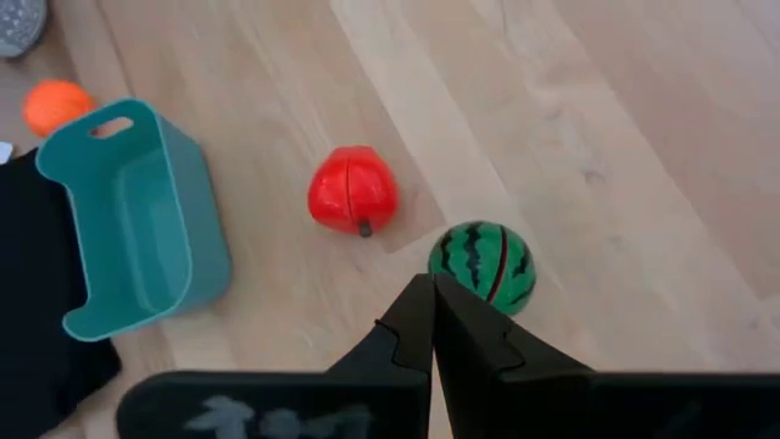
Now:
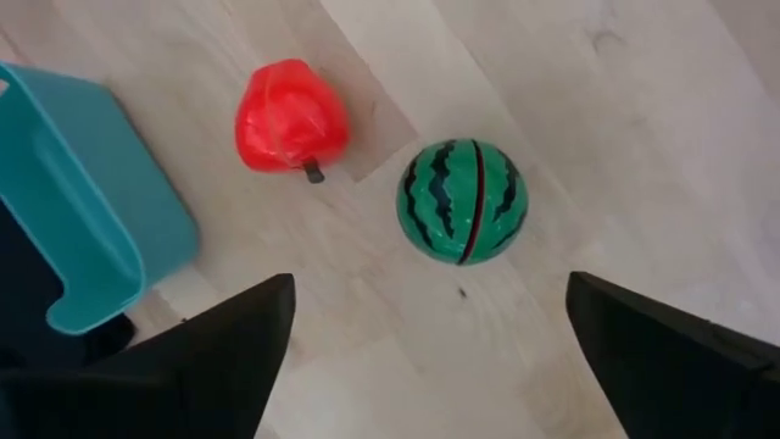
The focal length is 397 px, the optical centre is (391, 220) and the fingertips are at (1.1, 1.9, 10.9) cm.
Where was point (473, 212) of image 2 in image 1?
[497, 268]
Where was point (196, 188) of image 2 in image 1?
[243, 238]
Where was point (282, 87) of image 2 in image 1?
[355, 161]
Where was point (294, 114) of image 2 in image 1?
[361, 182]
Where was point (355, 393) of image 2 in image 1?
out of view
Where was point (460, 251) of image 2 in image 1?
[483, 298]
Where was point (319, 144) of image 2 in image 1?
[374, 208]
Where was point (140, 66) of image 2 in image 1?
[232, 135]
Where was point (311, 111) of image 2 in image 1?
[374, 183]
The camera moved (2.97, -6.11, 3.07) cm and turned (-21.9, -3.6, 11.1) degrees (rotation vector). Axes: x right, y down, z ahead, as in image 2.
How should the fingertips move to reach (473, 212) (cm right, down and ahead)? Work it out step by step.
Match in image 1: (497, 268)
Lens distortion: small
Without the rotation = (497, 268) rotated by (21.9, 3.6, -11.1) degrees = (521, 88)
Shift in y = 88 - 212 = -124 px
Pixels from centre = 88 - 220 = -132 px
Depth = (focal length × move down - pixels from centre × move ahead) / shift = (397 × (-6.11) - (-132) × 3.07) / (-124) = (-2425.67 - (-405.24)) / (-124) = -2020.43 / (-124) = 16.3 cm
Right of the camera = (x - centre x) × depth / focal length = (473 - 391) × 16.3 / 397 = 3.4 cm
Down from the camera = (y - centre y) × depth / focal length = (212 - 220) × 16.3 / 397 = -0.3 cm
Offset = (right, down, depth) - fingertips = (3.4, -0.3, 16.3) - (1.1, 1.9, 10.9) = (2.3, -2.2, 5.4) cm
Between the fingers? no
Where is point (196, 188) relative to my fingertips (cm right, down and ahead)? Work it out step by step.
Match in image 1: (243, 238)
Lens distortion: small
Without the rotation = (243, 238) rotated by (21.9, 3.6, -11.1) degrees = (256, 111)
Shift in y = 111 - 188 = -77 px
Pixels from centre = 111 - 220 = -109 px
Depth = (focal length × move down - pixels from centre × move ahead) / shift = (397 × (-6.11) - (-109) × 3.07) / (-77) = (-2425.67 - (-334.63)) / (-77) = -2091.04 / (-77) = 27.2 cm
Right of the camera = (x - centre x) × depth / focal length = (196 - 391) × 27.2 / 397 = -13.4 cm
Down from the camera = (y - centre y) × depth / focal length = (188 - 220) × 27.2 / 397 = -2.2 cm
Offset = (right, down, depth) - fingertips = (-13.4, -2.2, 27.2) - (1.1, 1.9, 10.9) = (-14.5, -4.1, 16.3) cm
Between the fingers? no
